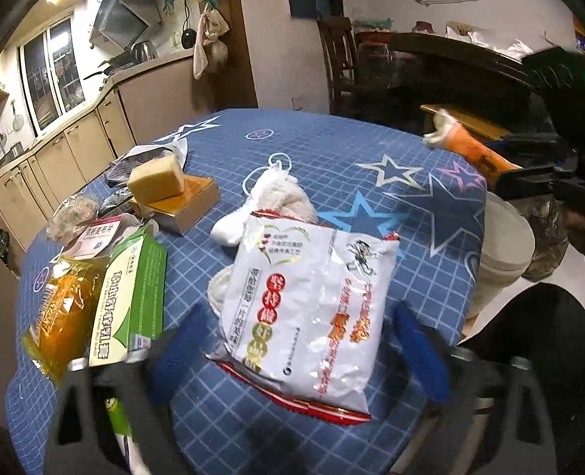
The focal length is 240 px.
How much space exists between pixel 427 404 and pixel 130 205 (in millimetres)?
303

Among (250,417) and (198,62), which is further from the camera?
(198,62)

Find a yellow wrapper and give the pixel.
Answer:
[57,316]

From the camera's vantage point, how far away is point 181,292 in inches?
5.68

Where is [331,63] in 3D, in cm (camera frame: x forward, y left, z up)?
(127.4, -24.8, 116.8)

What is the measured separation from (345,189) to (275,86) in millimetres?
1189

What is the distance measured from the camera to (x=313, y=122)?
0.352 m

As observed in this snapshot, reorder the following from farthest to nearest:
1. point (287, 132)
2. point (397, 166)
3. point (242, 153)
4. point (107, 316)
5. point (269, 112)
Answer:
point (269, 112) → point (287, 132) → point (242, 153) → point (397, 166) → point (107, 316)

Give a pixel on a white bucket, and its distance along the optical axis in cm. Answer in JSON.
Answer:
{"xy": [499, 250], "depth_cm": 46.7}

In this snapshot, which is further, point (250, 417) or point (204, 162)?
point (204, 162)

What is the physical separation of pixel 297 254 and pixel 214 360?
70 millimetres

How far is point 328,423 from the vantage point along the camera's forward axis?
3.20 inches

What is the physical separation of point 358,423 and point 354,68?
1.983 meters

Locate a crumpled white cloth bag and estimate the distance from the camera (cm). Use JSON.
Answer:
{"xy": [275, 200], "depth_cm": 13.7}

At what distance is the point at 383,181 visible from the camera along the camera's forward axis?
209 mm

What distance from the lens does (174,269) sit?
160 mm

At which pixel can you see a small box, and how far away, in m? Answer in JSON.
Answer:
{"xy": [189, 204], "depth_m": 0.184}

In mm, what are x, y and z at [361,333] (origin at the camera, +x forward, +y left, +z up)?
(86, -27, -38)

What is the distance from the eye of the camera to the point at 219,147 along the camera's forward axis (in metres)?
0.318

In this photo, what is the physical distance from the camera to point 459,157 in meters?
0.244

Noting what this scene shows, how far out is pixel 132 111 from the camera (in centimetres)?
83.4
